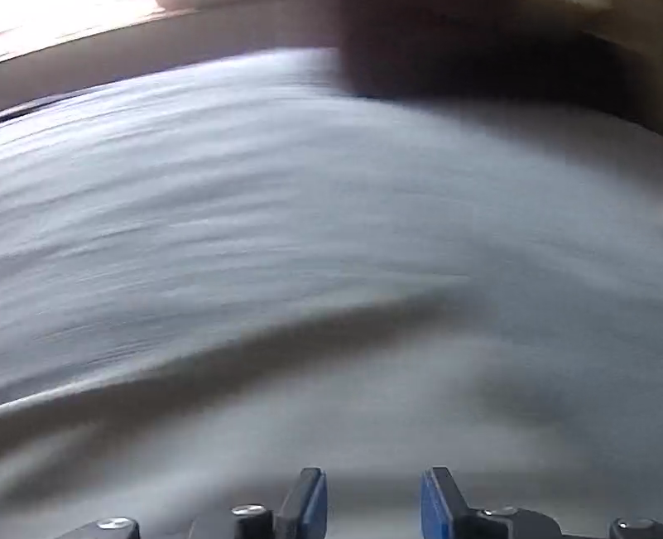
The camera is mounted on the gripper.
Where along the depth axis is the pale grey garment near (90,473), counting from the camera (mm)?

That's 212 millimeters.

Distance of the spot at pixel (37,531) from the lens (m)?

0.188 meters.

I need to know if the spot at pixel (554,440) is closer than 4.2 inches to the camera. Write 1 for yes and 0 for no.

0

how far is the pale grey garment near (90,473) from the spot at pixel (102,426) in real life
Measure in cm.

They're about 2.6 centimeters apart.

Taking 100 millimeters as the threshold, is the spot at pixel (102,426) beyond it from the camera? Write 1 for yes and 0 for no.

1

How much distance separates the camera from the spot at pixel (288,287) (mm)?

Maybe 389 millimeters.

